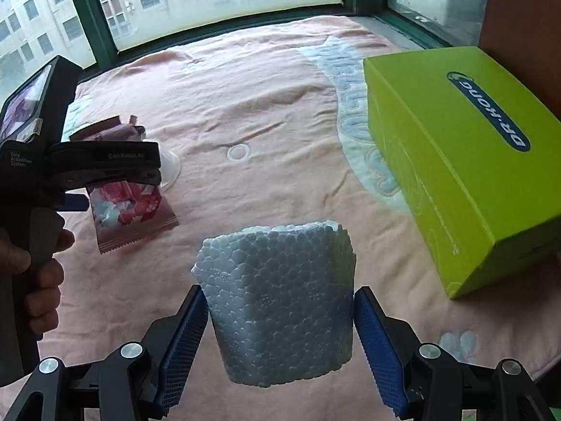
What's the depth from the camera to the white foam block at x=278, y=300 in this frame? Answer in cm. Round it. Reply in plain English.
From the viewpoint of this photo, the white foam block at x=278, y=300 is 10 centimetres away.
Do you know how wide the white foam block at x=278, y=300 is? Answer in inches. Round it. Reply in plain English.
The true width of the white foam block at x=278, y=300 is 2 inches.
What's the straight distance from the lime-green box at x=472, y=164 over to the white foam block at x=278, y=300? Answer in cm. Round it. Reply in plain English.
Measured in 3D, the distance from the lime-green box at x=472, y=164 to the white foam block at x=278, y=300 is 14 centimetres.
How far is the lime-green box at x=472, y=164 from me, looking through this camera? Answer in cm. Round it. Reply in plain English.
The lime-green box at x=472, y=164 lies at roughly 15 centimetres from the camera.
